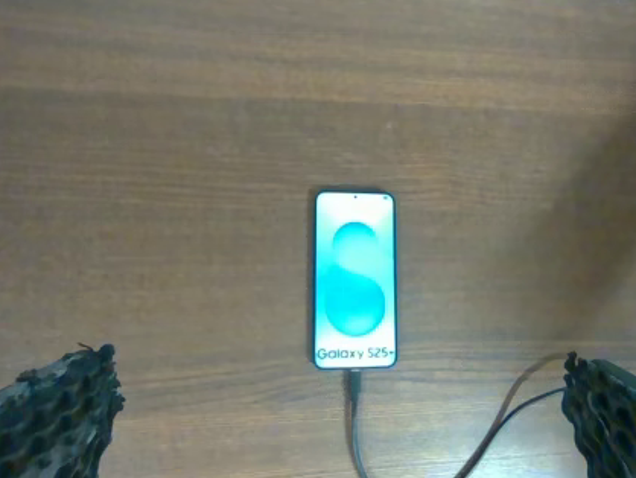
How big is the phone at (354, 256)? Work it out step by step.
Actual size ≈ 15.8 cm
Edges: (354, 191), (354, 367)
Apparent size = 367 − 191 = 176 px
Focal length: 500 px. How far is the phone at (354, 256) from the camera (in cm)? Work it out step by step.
Distance = focal length × actual size / apparent size = 500 × 15.8 / 176 = 44.9 cm
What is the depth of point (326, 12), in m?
0.496
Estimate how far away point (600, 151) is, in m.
0.533
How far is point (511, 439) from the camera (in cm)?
46.1
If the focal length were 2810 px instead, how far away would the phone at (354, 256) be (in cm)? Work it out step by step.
Distance = focal length × actual size / apparent size = 2810 × 15.8 / 176 = 252.3 cm
